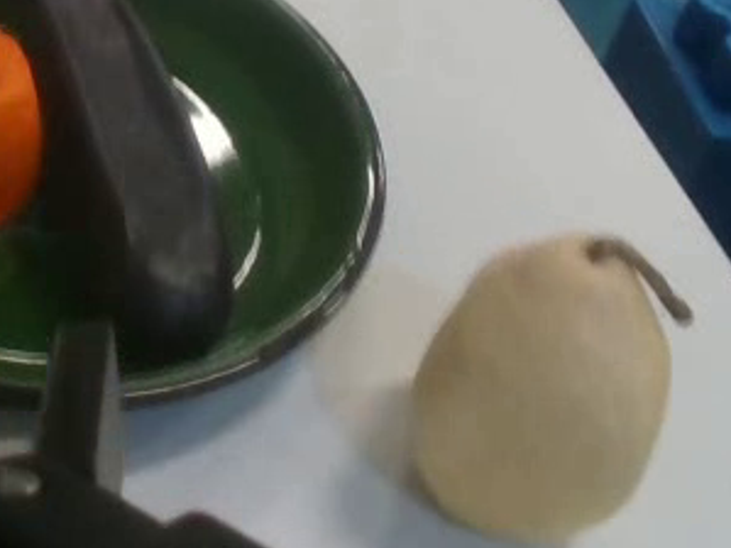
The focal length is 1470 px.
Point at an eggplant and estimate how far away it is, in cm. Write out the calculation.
Pixel: (128, 182)
Edge pixels: (46, 135), (171, 85)
Span in the image = √((171 − 46)² + (135 − 85)²) = 135 px
True span ≈ 4.2 cm
Distance = focal length × true span / span in the image = 1470 × 4.2 / 135 = 45.7 cm
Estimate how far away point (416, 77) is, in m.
0.578
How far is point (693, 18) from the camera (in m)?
1.061
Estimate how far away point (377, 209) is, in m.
0.472
